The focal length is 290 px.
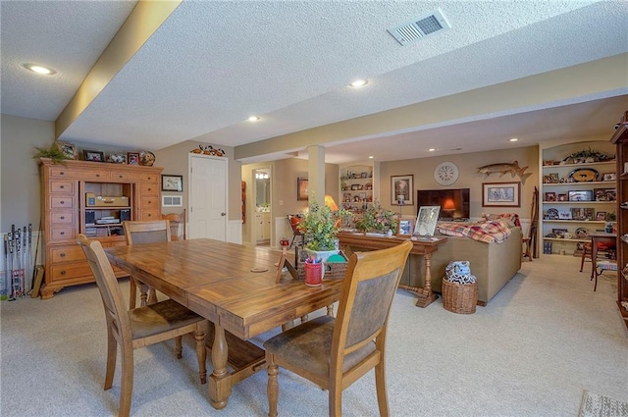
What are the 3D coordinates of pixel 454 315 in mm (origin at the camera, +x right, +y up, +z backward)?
(1441, -1094, -3002)

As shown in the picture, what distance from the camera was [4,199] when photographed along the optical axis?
12.2 ft

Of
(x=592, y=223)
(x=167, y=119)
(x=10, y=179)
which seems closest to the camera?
(x=167, y=119)

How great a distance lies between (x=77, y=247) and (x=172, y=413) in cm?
322

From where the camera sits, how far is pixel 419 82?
284 cm

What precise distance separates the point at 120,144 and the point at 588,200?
331 inches

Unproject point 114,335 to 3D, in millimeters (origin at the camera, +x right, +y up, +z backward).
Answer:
(-1164, -738, -1711)

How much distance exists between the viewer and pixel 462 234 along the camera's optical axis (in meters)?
3.42

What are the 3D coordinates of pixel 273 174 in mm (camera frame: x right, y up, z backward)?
(-999, 842, -7195)

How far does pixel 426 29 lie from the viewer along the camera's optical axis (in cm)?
161

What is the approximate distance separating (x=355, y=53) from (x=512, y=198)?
21.1 feet

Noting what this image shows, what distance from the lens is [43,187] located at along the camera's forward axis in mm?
3734

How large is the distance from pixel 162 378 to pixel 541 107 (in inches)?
153

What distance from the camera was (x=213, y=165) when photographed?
5.83 metres

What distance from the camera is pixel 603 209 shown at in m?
5.77

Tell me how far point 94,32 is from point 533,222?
748cm

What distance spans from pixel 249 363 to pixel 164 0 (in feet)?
6.78

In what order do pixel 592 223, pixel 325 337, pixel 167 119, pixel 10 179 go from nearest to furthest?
pixel 325 337, pixel 167 119, pixel 10 179, pixel 592 223

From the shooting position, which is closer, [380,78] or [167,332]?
[167,332]

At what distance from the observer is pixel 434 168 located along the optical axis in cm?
770

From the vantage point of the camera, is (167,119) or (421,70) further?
(167,119)

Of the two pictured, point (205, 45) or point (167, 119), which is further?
point (167, 119)

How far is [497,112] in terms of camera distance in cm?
296
